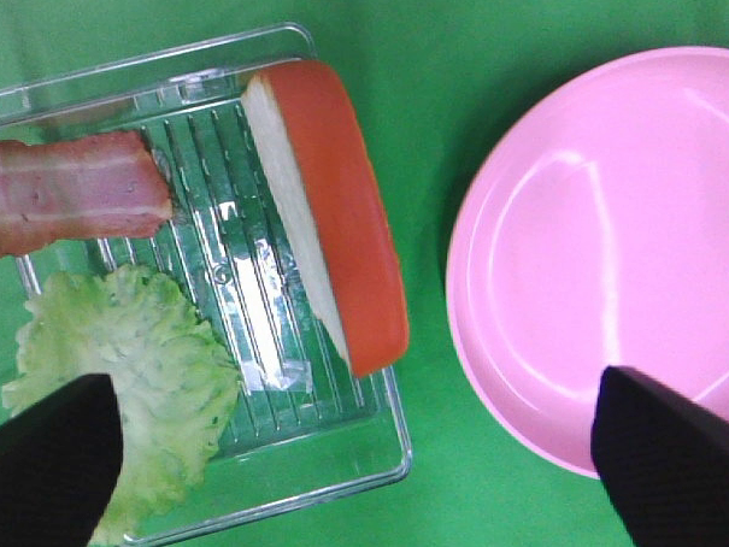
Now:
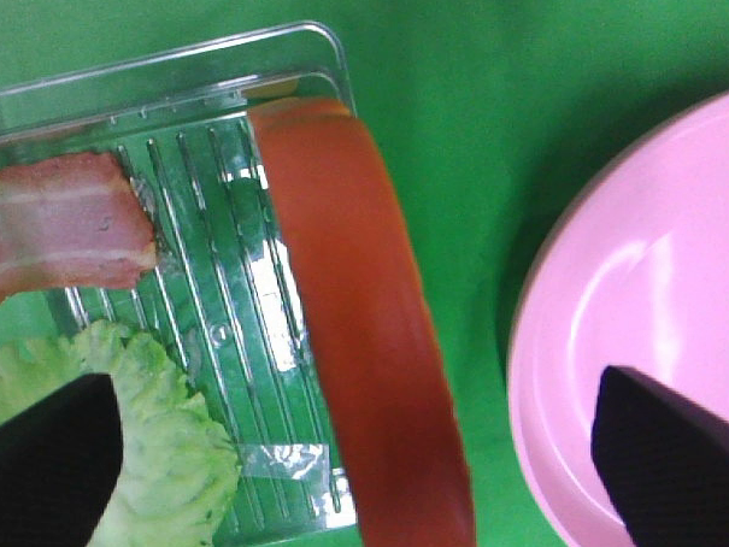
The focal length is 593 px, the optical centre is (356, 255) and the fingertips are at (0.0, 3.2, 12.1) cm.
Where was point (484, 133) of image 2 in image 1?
[422, 111]
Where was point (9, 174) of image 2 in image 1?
[57, 147]
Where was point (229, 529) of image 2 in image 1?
[230, 439]
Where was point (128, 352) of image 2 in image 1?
[148, 289]
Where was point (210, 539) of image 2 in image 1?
[216, 441]
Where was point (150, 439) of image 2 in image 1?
[166, 358]
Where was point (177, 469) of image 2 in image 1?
[189, 383]
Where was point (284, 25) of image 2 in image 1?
[270, 26]
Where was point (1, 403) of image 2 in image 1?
[58, 313]
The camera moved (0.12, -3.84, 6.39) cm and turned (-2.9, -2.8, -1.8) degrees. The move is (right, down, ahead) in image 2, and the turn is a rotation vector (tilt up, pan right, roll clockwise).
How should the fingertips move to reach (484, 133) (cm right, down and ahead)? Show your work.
Match in image 1: (422, 111)
Lens distortion: small
With the camera's turn undone = (422, 111) rotated by (2.9, 2.8, 1.8) degrees = (458, 80)
Parallax in y = 80 − 133 = -53 px
Pixels from centre = 80 − 255 = -175 px
Depth = (focal length × move down − pixels from centre × move ahead) ÷ parallax = (593 × (-3.84) − (-175) × 6.39) ÷ (-53) = (-2277.12 − (-1118.25)) ÷ (-53) = -1158.87 ÷ (-53) = 21.9 cm
Right of the camera = (x − centre x) × depth ÷ focal length = (484 − 356) × 21.9 ÷ 593 = 4.7 cm
Down from the camera = (y − centre y) × depth ÷ focal length = (133 − 255) × 21.9 ÷ 593 = -4.5 cm
Offset = (right, down, depth) − fingertips = (4.7, -4.5, 21.9) − (0.0, 3.2, 12.1) = (4.7, -7.7, 9.8) cm
Between the fingers? no
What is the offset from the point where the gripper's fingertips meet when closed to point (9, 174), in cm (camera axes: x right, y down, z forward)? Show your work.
Match in image 1: (57, 147)
Lens distortion: small
With the camera's turn undone = (57, 147) rotated by (2.9, 2.8, 1.8) degrees = (93, 110)
Parallax in x = 93 − 9 = 84 px
Pixels from centre = 93 − 356 = -263 px
Depth = (focal length × move right − pixels from centre × move ahead) ÷ parallax = (593 × 0.12 − (-263) × 6.39) ÷ 84 = (71.16 − (-1680.57)) ÷ 84 = 1751.73 ÷ 84 = 20.9 cm
Right of the camera ≈ -12.1 cm
Down from the camera ≈ -2.8 cm
Offset = (right, down, depth) − fingertips = (-12.1, -2.8, 20.9) − (0.0, 3.2, 12.1) = (-12.1, -6.0, 8.8) cm
Between the fingers? no
